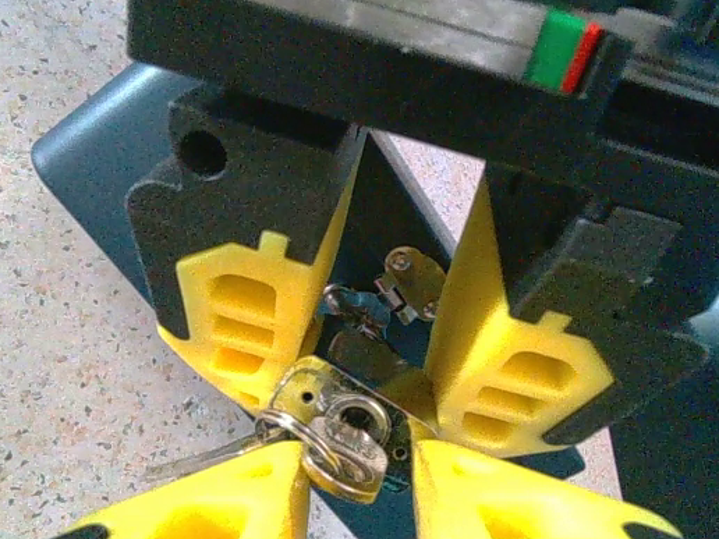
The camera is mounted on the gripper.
Query: Would you say the spot at <530, 436> lies more than 0.2 m from where the camera is? Yes or no?
Result: No.
Query: What distance separates the spot at <403, 87> from the spot at <84, 513>? Use m. Leave out the unit.
Result: 0.186
Query: What is the depth value of the spot at <84, 513>? Use m. Leave out the unit.
Result: 0.179
Query: what is distance of the spot at <145, 123> to the camera
Use m. Leave out the unit.
Result: 0.126
